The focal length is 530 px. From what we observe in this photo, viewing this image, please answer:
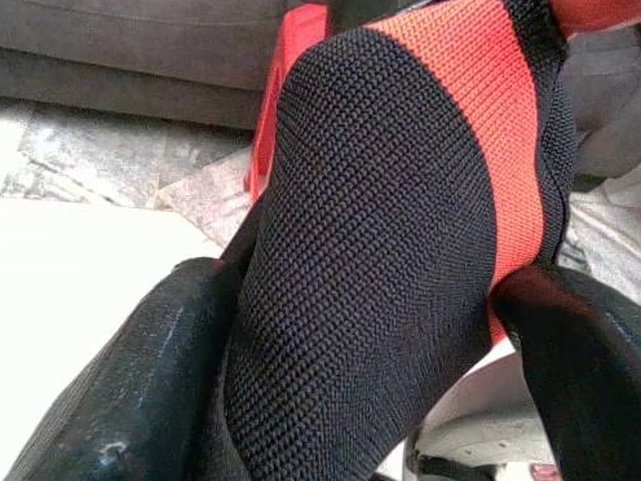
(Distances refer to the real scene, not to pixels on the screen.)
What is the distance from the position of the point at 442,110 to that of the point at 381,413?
0.047m

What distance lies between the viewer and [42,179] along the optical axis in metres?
0.992

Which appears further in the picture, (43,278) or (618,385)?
(43,278)

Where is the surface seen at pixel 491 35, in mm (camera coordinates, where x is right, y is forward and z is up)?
(27, 80, 32)

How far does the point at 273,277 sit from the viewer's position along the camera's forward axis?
0.075 meters

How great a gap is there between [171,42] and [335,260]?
0.927 metres

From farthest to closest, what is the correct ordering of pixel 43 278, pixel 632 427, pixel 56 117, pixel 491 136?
pixel 56 117, pixel 43 278, pixel 491 136, pixel 632 427

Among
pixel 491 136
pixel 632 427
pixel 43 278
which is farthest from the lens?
pixel 43 278

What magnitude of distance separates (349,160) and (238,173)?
3.462 feet

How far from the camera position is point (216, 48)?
0.914 meters

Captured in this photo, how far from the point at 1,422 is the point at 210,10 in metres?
0.709

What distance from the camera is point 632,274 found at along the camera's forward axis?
3.723ft

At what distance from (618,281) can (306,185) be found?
1.237 metres

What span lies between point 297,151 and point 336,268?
0.061ft

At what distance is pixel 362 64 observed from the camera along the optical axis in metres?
0.075

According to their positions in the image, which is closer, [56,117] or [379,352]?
[379,352]

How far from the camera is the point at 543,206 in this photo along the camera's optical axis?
0.101m

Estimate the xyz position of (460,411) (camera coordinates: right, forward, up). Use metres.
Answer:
(0.108, 0.394, -0.132)

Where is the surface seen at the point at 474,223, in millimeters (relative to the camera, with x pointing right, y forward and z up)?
(25, 83, 3)

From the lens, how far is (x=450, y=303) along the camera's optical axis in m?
0.086

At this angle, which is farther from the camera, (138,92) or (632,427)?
(138,92)

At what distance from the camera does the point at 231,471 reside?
6.7 cm

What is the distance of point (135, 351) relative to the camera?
0.068 meters
